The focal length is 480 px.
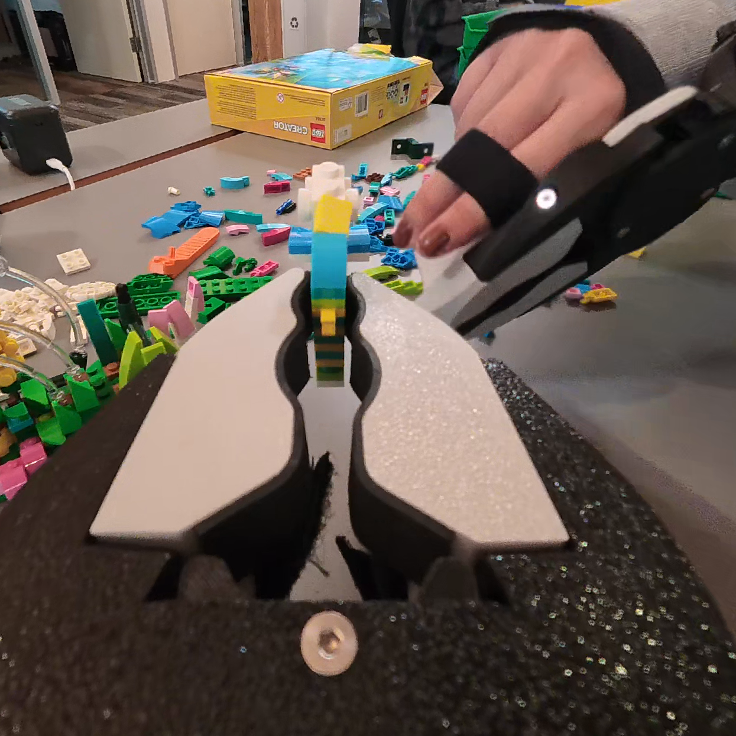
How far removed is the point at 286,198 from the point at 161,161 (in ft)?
0.554

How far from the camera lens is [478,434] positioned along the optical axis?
0.270 ft

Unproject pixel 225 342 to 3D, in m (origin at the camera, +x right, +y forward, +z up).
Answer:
(-0.030, 0.096, 0.006)

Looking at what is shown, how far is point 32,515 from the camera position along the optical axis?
64 millimetres

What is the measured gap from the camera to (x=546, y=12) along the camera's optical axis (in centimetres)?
17.9

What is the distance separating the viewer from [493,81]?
0.629ft

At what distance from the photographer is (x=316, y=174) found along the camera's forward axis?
0.110 metres

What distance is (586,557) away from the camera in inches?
2.68

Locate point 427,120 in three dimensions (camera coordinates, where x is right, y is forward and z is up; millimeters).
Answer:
(77, 621, 338)

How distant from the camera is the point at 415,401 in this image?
87 mm

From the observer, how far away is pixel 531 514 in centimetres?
7.2

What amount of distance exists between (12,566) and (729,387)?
301 mm

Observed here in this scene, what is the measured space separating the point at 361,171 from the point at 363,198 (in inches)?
2.26

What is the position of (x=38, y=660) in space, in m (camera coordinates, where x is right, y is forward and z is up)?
(-0.036, 0.052, -0.031)

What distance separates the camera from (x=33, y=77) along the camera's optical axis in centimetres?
312.7
